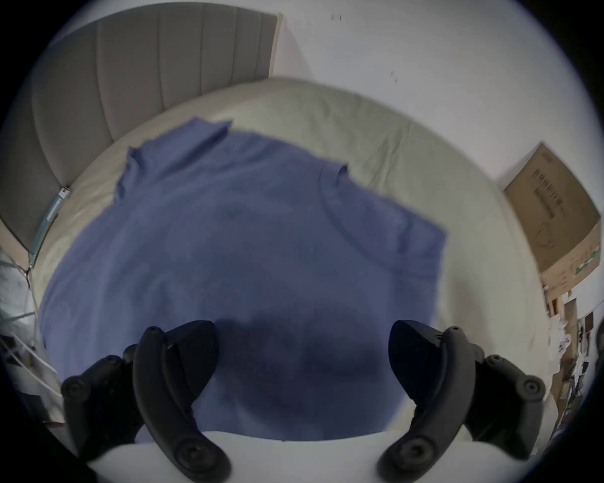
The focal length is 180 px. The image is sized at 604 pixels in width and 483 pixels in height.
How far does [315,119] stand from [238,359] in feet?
1.293

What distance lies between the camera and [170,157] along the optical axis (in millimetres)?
183

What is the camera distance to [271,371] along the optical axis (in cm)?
9.2

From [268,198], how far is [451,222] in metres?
0.272

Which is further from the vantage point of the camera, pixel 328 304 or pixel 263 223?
pixel 263 223

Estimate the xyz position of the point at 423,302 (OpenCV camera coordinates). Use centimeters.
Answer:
(11.3, 5.7, 13.7)

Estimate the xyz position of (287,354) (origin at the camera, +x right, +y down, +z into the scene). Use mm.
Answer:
(-9, 72, 100)

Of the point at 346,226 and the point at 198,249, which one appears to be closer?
the point at 198,249

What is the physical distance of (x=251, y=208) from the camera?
6.16 inches

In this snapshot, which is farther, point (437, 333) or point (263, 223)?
point (263, 223)

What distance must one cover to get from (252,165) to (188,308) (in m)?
0.159

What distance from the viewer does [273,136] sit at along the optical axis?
0.240 meters

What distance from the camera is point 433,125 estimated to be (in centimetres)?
60.6

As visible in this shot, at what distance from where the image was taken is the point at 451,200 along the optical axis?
26.2 centimetres

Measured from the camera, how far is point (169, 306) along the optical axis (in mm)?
102

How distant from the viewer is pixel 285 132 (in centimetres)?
25.6

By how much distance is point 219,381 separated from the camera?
0.082m

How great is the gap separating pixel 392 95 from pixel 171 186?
939 millimetres

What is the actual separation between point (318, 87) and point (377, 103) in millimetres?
278

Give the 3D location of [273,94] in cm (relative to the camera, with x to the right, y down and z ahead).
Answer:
(-8.1, -41.5, 39.5)

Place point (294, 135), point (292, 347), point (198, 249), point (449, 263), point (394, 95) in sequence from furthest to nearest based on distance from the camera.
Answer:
point (394, 95), point (294, 135), point (449, 263), point (198, 249), point (292, 347)

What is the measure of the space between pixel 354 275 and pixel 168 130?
37.8cm

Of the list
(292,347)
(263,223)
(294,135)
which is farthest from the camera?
(294,135)
